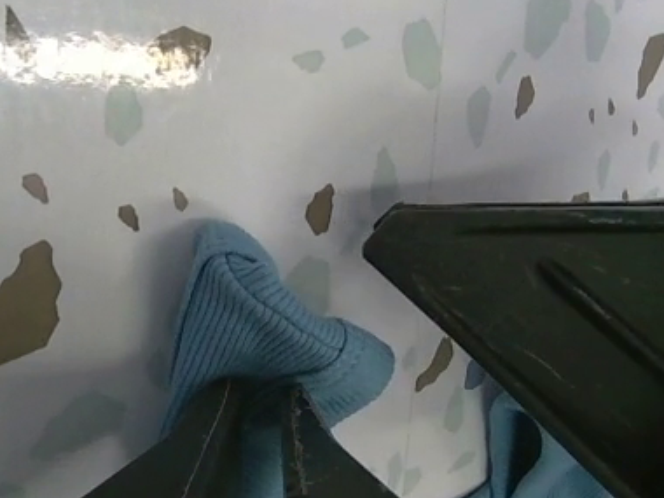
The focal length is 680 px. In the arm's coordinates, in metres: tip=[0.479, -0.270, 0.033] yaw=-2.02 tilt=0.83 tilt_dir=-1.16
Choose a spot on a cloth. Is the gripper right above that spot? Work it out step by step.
Cloth: pixel (245, 327)
Spot straight below the gripper: (257, 392)
Error right in the image ≈ -0.003 m
Error up in the image ≈ 0.015 m
Image right, in the arm's axes = (cos(yaw), sin(yaw)) = (cos(-2.02), sin(-2.02)) = (-0.434, -0.901)
Image up, in the arm's axes = (-sin(yaw), cos(yaw)) = (0.901, -0.434)
Move = error right * image right + error up * image up = -0.003 * (-0.434, -0.901) + 0.015 * (0.901, -0.434) = (0.015, -0.004) m
Goal = tip + move = (0.479, -0.270) + (0.015, -0.004) = (0.494, -0.274) m
Length of the move = sqrt(0.015^2 + (-0.004)^2) = 0.016 m
Lined up (within 0.02 m)? 0.016 < 0.02, so yes
